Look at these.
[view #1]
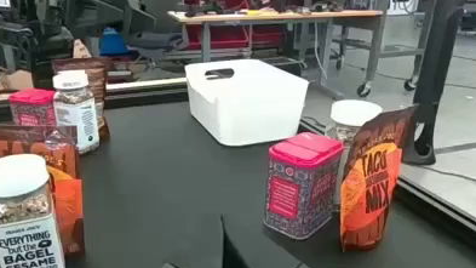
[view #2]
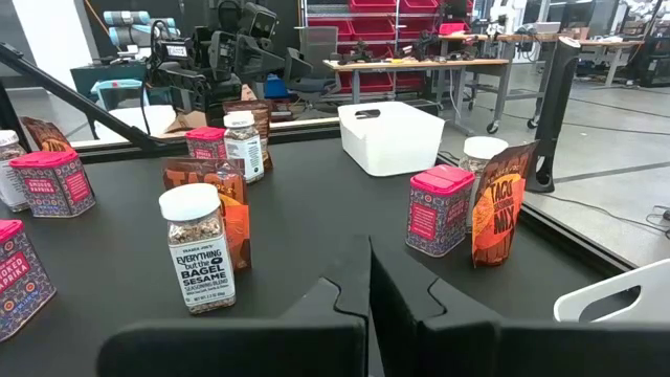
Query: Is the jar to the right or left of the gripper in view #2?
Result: left
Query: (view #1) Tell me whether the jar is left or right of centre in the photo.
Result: left
